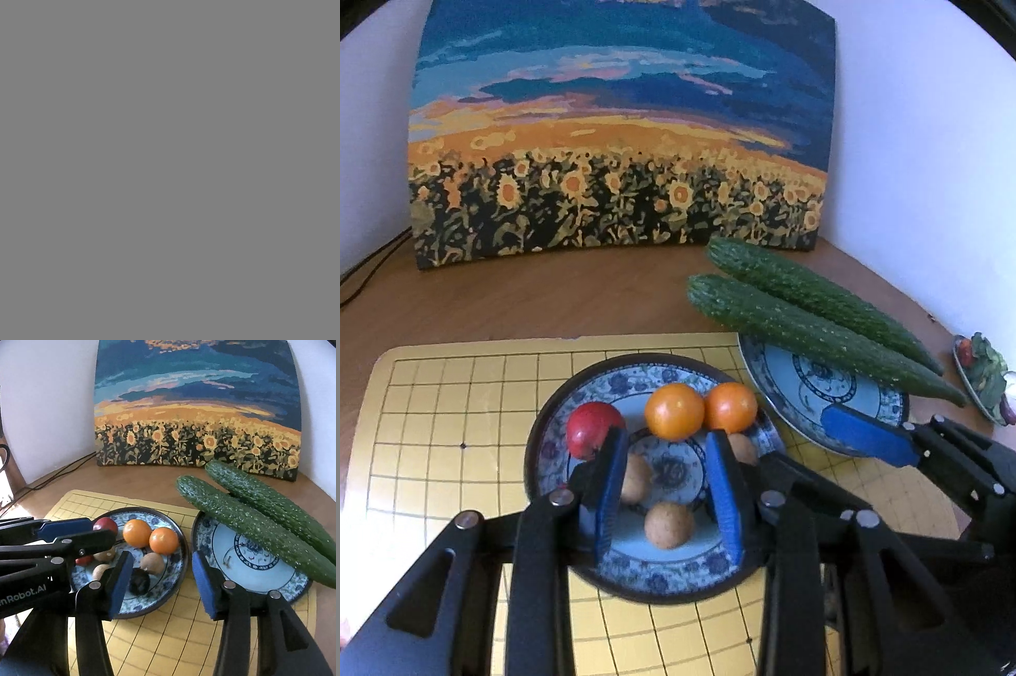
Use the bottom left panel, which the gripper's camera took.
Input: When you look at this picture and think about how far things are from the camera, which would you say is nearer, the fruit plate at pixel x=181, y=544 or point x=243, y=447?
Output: It looks like the fruit plate at pixel x=181, y=544 is nearer.
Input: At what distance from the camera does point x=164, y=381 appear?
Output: I'd say 25.9 centimeters.
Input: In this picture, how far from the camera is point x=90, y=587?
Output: It's about 6.8 centimeters away.
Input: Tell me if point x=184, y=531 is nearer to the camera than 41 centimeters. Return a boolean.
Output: true
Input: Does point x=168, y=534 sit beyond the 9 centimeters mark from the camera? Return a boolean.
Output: true
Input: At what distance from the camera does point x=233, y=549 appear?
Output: 17.4 centimeters or so.
